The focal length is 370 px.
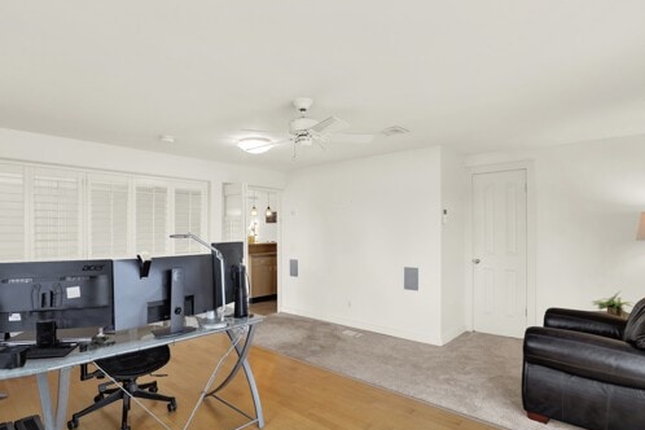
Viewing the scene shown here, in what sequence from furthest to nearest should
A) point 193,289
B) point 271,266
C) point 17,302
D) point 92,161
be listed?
point 271,266 > point 92,161 > point 193,289 > point 17,302

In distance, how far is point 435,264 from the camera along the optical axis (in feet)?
14.9

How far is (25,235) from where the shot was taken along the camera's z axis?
364cm

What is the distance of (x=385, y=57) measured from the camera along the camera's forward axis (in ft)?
7.42

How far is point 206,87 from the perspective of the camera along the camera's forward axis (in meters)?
2.65

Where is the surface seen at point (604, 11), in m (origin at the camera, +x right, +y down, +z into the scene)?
(1.32, -0.95, 1.85)

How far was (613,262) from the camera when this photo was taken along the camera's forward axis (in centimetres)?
425

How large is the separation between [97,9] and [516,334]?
531cm

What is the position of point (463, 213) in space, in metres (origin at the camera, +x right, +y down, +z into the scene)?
(1.89, -0.02, 5.11)

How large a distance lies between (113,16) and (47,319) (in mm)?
1608

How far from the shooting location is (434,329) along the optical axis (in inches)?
178

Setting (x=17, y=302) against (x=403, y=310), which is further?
(x=403, y=310)

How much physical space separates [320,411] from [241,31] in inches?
104

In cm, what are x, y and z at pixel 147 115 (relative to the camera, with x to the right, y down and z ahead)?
(-155, -87, 324)

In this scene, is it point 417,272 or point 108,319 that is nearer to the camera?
point 108,319

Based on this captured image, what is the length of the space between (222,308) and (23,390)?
218cm

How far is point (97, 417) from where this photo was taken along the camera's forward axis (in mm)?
2659

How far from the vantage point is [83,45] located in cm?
204

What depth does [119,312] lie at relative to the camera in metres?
2.07

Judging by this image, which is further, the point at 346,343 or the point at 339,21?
the point at 346,343

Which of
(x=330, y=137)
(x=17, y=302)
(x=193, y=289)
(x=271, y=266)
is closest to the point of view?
(x=17, y=302)

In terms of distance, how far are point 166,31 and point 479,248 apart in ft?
14.9

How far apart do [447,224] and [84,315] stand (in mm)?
3973
